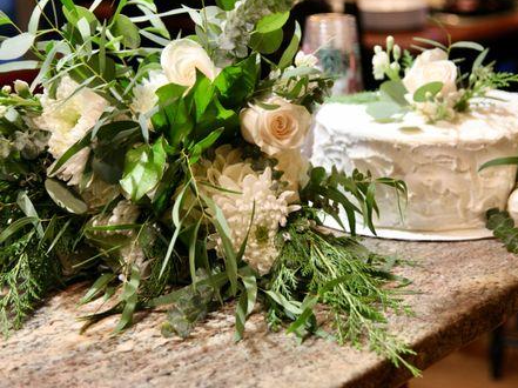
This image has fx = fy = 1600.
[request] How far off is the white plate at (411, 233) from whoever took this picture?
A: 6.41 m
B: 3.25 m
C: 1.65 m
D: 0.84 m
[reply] C
